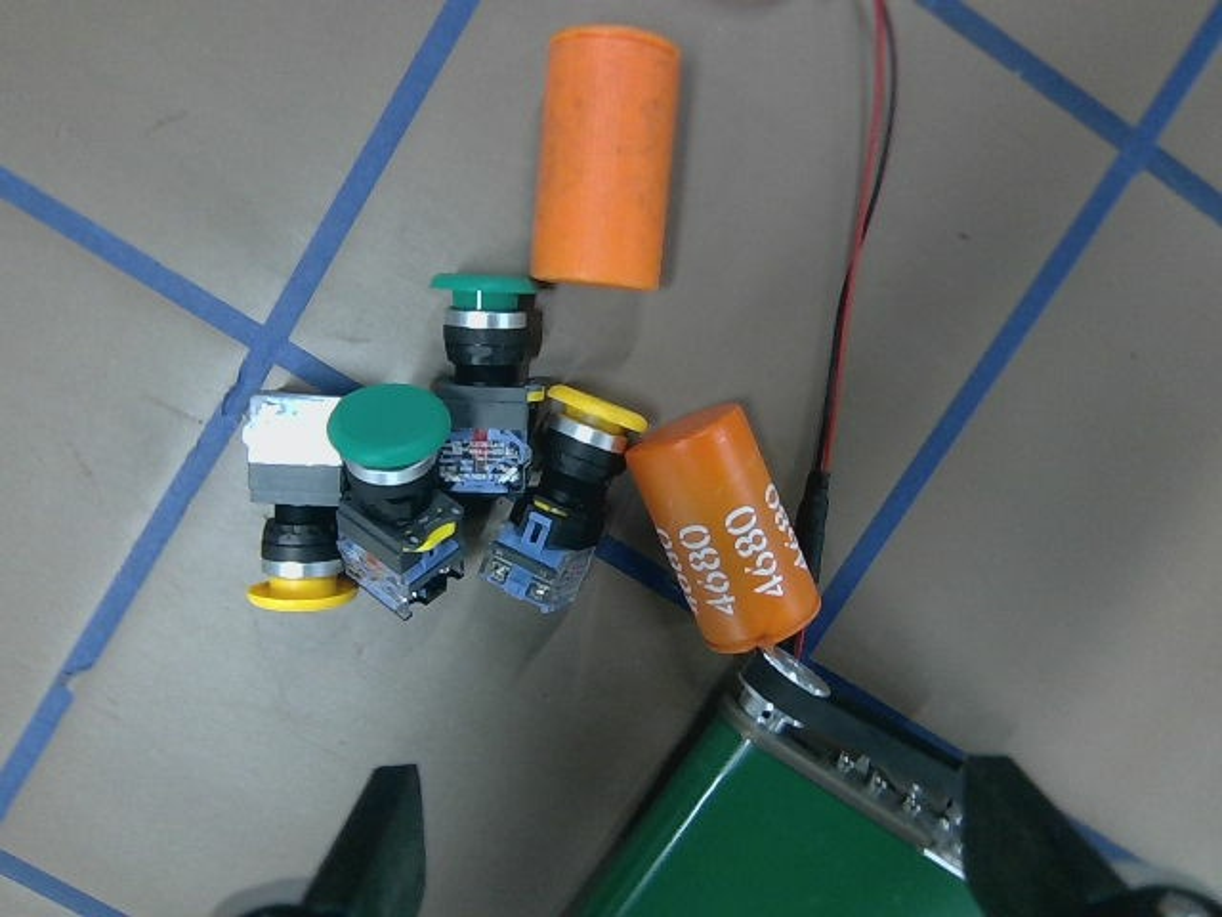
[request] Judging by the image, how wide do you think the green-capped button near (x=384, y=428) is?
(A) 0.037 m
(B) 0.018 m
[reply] A
